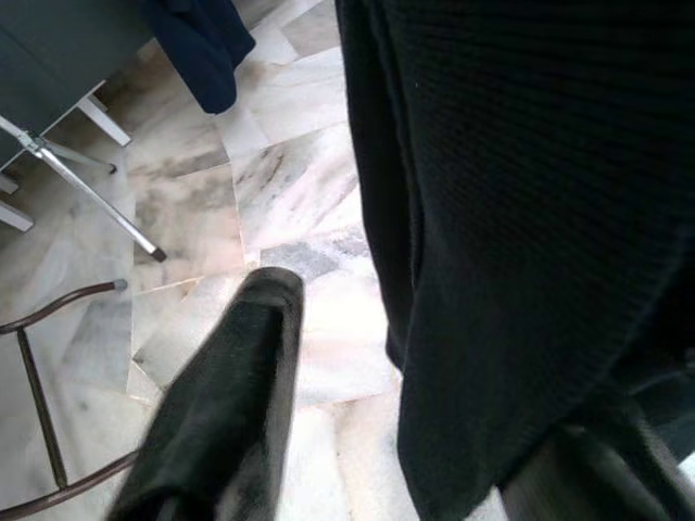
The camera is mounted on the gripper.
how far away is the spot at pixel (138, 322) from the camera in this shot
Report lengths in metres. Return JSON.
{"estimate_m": 0.99}
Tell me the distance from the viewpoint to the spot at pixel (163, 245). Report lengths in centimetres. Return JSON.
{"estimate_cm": 108}
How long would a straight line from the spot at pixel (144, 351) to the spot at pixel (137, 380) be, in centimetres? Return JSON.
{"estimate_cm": 6}
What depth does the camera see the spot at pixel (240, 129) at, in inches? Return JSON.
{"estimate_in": 47}
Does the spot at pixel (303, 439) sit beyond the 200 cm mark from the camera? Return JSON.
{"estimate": false}
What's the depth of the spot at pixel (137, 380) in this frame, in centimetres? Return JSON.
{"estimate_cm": 92}
